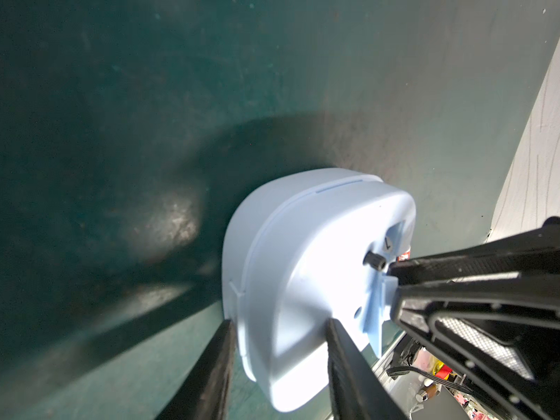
i need the depth for the spot at (219,265)
Give it in inches. Roughly is fine. Answer in a sentence.
=> It's about 4 in away.
Compare the depth of the spot at (557,103) and the spot at (383,111); which is closer to the camera? Answer in a sentence.
=> The spot at (383,111) sits closer.
Tell me the distance between the camera and the spot at (559,342). Give it in inches. Roughly is fine. Tell me briefly.
=> Depth: 4 in.
Camera distance of the spot at (103,329)? Give it in inches. Roughly is fine. Answer in a sentence.
=> The depth is 3 in.
I'd like the distance from the camera to the spot at (93,319). Give it in inches. Roughly is fine. Tell me briefly.
=> Close to 3 in.
Check whether the distance from the camera to the spot at (28,318) is below 1.1 in. (yes/no)
=> no
